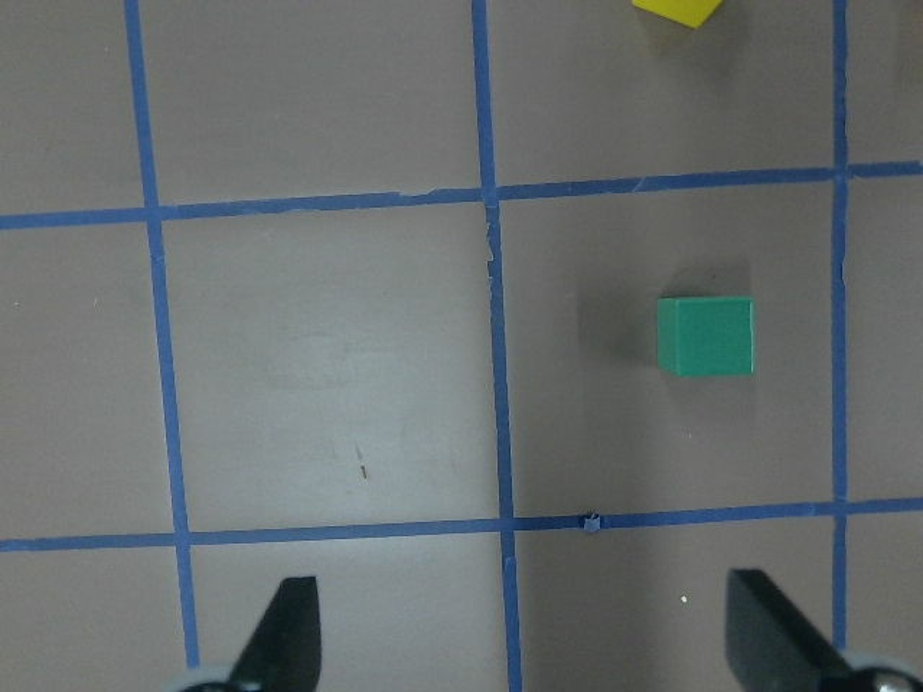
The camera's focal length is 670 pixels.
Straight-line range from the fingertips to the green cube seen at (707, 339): 0.305m.
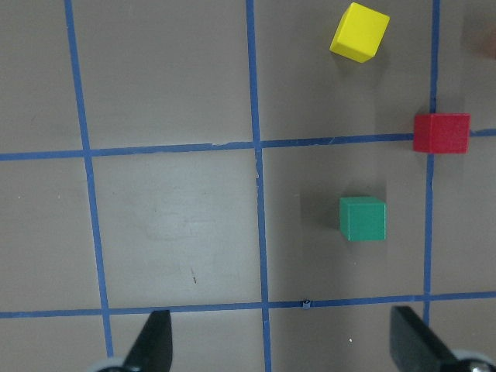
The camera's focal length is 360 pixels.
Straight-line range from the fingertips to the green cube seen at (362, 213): 0.333m.
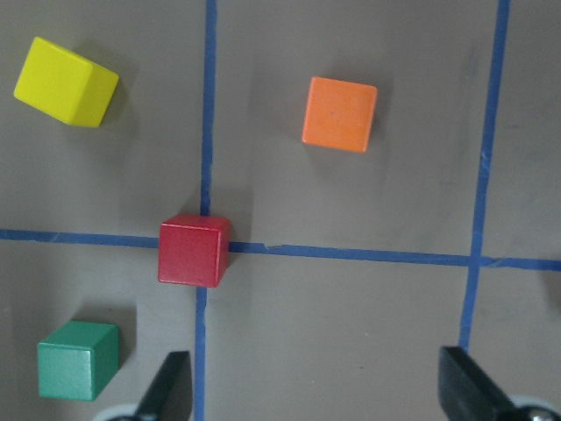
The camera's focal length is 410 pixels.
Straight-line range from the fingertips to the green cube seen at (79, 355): 0.261m.
